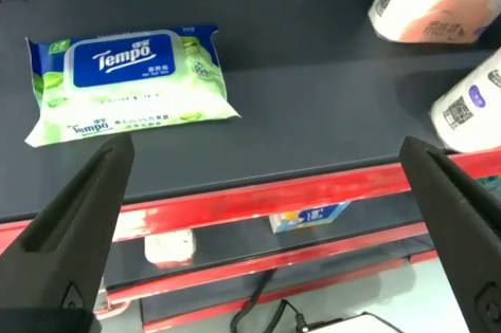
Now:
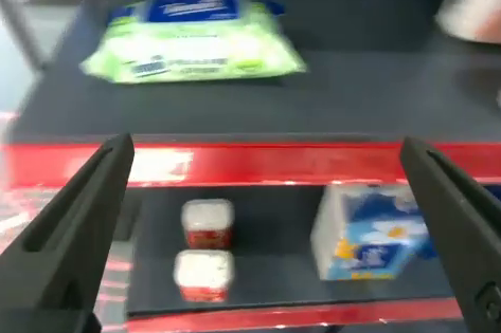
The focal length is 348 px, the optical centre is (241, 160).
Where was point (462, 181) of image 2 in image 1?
on the gripper
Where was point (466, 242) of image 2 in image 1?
on the gripper
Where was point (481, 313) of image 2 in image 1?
on the gripper
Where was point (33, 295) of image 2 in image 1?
on the gripper
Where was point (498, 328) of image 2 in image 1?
on the gripper
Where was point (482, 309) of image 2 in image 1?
on the gripper
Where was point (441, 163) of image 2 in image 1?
on the gripper
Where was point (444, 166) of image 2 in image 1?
on the gripper
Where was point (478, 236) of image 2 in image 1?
on the gripper
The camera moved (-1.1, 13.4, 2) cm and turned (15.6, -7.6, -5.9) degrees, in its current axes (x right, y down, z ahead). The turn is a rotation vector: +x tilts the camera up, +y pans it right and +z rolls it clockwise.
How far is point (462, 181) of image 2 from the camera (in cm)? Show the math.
In image 1: it moves with the camera, so can't triangulate
Depth by eye ≈ 9.6 cm
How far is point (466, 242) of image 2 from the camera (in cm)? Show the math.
In image 1: it moves with the camera, so can't triangulate
Depth by eye ≈ 8.5 cm
